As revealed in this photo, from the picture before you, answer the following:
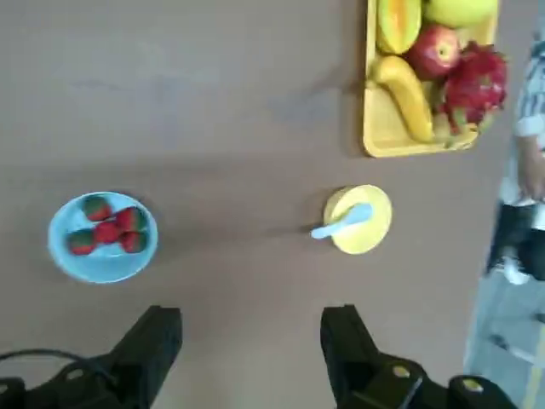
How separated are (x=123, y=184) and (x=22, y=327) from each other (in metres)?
0.235

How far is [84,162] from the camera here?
0.416m

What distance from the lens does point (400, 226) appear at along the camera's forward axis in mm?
645

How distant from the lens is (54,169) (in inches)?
15.96

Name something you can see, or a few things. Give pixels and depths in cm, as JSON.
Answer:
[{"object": "handle", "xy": [329, 228], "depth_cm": 52.1}]

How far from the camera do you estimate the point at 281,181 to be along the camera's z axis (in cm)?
52.5

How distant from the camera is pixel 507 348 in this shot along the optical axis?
7.813 feet

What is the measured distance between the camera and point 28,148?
0.390m

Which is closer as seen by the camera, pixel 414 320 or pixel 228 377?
pixel 228 377

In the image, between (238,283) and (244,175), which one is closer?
(244,175)

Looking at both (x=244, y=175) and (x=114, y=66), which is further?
(x=244, y=175)

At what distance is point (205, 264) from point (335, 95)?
335 millimetres

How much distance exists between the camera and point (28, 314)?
1.434 ft

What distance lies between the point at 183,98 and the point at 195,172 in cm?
10.2

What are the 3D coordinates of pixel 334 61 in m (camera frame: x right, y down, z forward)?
(0.091, -0.226, 0.507)

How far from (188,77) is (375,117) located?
12.15 inches

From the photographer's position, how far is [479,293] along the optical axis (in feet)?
2.605

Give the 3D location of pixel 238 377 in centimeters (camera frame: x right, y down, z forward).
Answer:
(-6.6, 30.6, 59.3)
